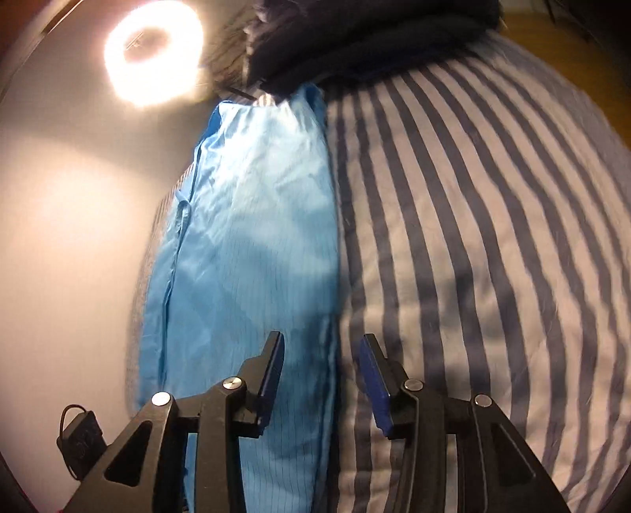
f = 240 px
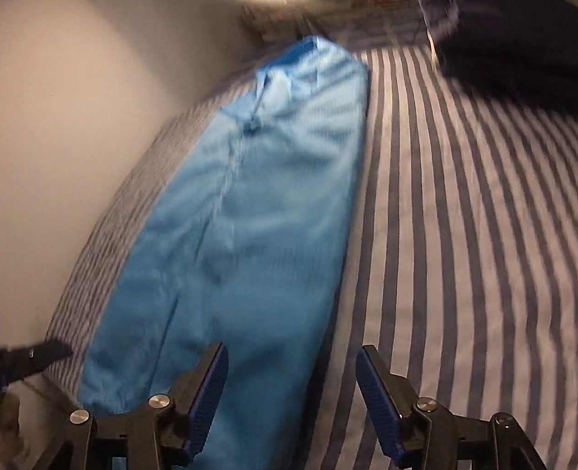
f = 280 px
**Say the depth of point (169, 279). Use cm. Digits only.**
29.5

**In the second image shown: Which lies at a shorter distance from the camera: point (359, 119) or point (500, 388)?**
point (500, 388)

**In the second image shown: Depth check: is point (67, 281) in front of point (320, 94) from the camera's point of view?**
nope

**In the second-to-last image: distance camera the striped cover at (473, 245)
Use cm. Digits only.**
11.4

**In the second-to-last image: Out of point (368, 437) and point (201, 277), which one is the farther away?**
point (201, 277)

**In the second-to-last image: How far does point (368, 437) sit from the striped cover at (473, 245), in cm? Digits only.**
12.6

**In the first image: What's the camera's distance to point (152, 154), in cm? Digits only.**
70.1

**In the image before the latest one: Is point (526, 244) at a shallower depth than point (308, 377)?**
yep

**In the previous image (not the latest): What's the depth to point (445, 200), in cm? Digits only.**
13.1

